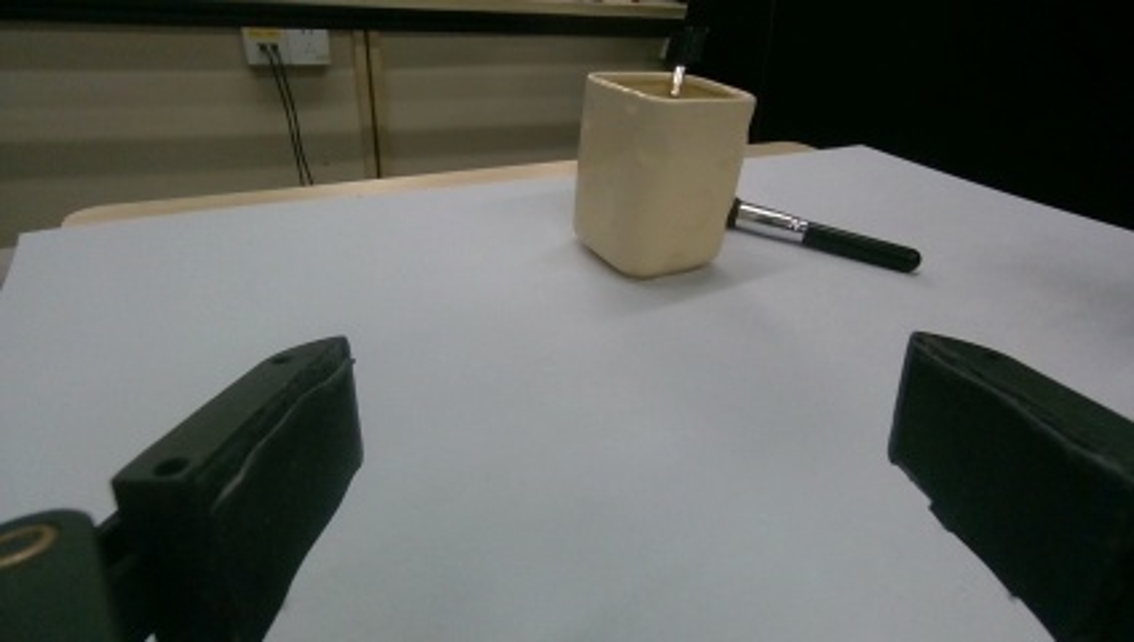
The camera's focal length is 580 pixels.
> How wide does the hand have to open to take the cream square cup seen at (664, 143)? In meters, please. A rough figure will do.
0.10 meters
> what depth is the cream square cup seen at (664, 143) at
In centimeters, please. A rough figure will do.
31 centimeters
